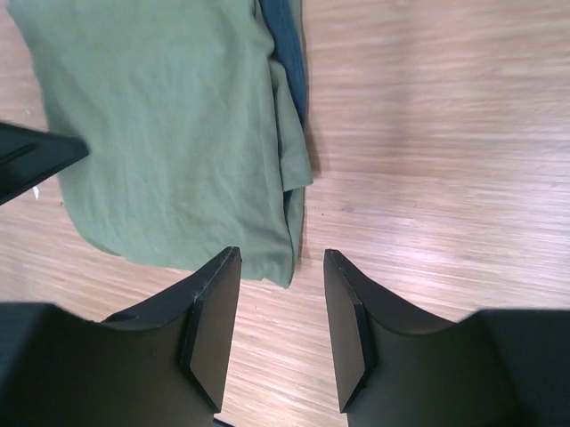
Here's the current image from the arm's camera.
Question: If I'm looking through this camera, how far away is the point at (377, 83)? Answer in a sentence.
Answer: The camera is separated from the point at (377, 83) by 21.1 cm.

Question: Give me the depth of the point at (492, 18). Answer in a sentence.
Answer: The camera is separated from the point at (492, 18) by 17.9 cm.

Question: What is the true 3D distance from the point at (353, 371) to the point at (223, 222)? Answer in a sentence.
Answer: A straight line from the point at (353, 371) to the point at (223, 222) would be 18.0 cm long.

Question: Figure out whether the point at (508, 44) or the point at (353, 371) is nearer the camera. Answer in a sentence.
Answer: From the camera's viewpoint, the closer of the point at (353, 371) and the point at (508, 44) is the point at (353, 371).

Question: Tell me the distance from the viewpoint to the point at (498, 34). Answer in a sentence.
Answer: By my estimate, the point at (498, 34) is 17.9 cm from the camera.

